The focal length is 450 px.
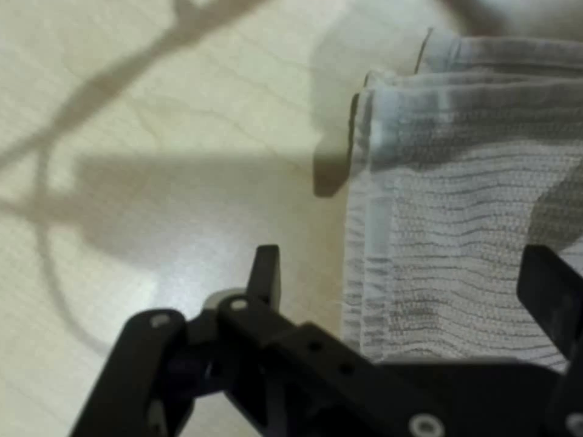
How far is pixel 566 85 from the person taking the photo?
14.9cm

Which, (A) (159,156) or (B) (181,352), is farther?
(A) (159,156)

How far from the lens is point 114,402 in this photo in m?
0.084

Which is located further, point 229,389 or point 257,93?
point 257,93

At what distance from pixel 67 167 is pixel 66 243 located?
36mm

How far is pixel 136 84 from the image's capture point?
18.0cm

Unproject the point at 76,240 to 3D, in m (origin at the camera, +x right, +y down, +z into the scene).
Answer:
(-0.097, 0.010, 0.208)

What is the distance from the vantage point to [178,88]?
0.179 m

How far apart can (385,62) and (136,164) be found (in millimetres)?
109

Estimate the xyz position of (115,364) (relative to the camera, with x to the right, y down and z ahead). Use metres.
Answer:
(-0.036, 0.030, 0.095)

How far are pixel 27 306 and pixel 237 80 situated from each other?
15.2cm

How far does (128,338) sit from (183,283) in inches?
4.27

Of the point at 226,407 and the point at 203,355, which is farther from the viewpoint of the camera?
the point at 226,407

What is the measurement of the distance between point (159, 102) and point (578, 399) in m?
0.167

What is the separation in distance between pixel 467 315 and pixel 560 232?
5.0 cm

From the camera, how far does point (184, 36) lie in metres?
0.172

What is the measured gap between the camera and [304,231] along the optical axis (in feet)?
0.637

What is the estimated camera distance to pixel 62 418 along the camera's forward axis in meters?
0.249

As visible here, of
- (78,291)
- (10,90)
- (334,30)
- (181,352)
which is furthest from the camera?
(78,291)

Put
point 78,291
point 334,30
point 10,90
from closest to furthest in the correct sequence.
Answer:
point 334,30 < point 10,90 < point 78,291

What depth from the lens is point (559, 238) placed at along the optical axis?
0.169m

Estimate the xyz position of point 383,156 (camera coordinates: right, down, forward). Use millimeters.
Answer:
(34, -23, 164)

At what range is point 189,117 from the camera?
182 millimetres
